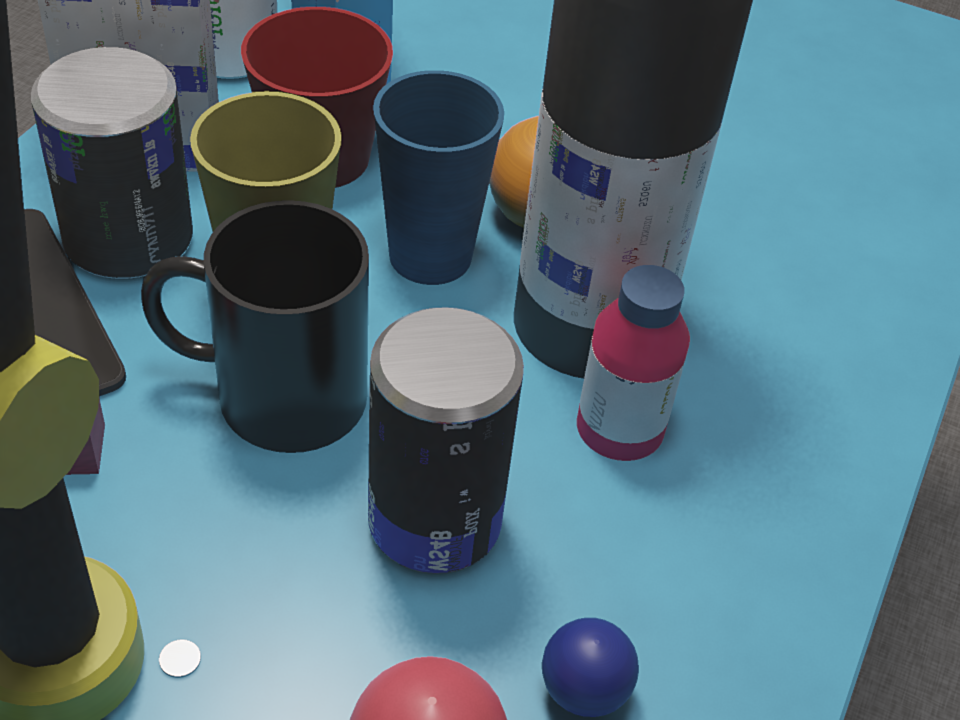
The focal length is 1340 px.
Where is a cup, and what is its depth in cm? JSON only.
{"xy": [324, 66], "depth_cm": 83.2}
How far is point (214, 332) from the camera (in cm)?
64.8
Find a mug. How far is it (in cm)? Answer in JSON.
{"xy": [279, 353], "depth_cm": 62.8}
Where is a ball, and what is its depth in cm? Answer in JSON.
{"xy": [590, 667], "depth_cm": 56.9}
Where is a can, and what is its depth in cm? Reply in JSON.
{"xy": [441, 437], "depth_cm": 56.0}
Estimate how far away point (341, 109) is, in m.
0.766
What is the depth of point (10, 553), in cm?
49.5
